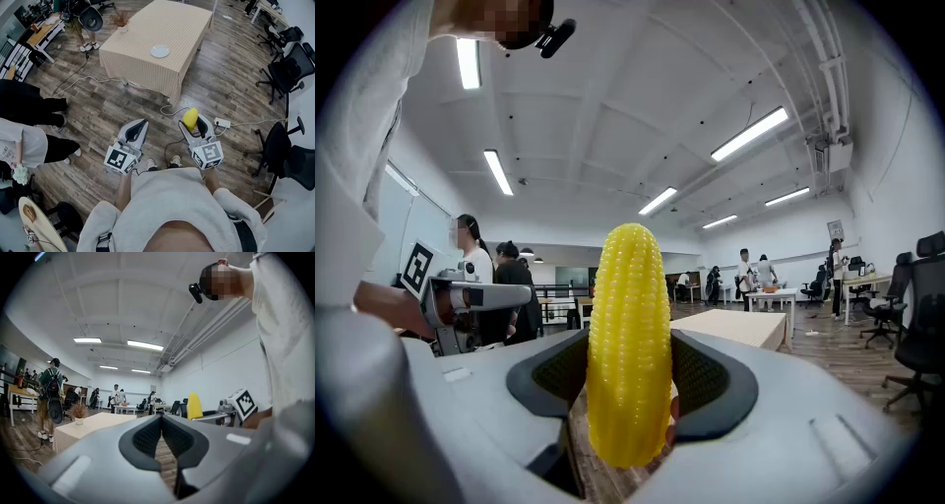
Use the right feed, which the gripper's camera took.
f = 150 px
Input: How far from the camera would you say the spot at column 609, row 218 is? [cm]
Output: 442.5 cm
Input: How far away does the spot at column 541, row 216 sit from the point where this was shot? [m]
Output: 3.552 m
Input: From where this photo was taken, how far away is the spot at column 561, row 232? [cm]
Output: 375.5 cm
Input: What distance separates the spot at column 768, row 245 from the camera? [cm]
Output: 370.5 cm
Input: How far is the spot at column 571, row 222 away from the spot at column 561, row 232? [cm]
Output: 39.0 cm
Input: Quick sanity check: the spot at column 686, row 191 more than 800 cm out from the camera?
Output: no
